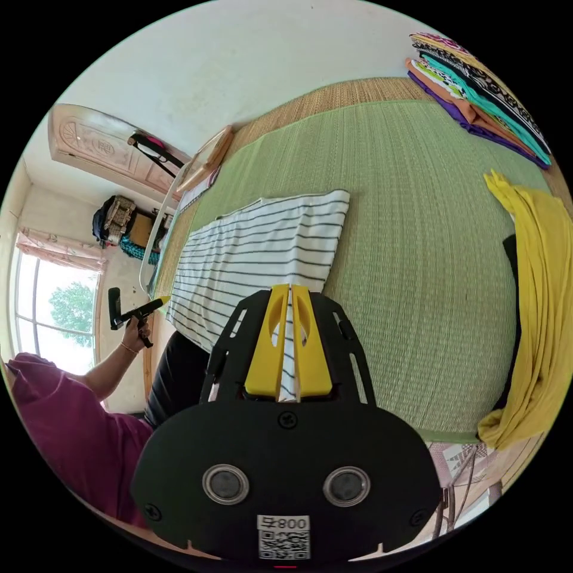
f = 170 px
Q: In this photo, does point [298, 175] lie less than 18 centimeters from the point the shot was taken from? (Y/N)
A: N
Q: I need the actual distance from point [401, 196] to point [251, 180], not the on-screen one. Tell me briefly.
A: Around 47.3 centimeters, point to point.
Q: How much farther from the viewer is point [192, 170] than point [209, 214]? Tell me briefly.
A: Point [192, 170] is 16.5 centimeters farther back.
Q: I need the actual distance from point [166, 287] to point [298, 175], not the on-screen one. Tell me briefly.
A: It comes to 76.0 centimeters.
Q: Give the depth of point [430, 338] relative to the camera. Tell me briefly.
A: Maybe 17.7 centimeters.
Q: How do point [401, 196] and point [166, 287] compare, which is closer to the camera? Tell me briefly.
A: Point [401, 196] is nearer.
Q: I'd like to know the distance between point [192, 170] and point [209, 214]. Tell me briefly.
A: It comes to 52.8 centimeters.
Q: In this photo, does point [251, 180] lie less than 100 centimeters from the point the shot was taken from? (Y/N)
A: Y
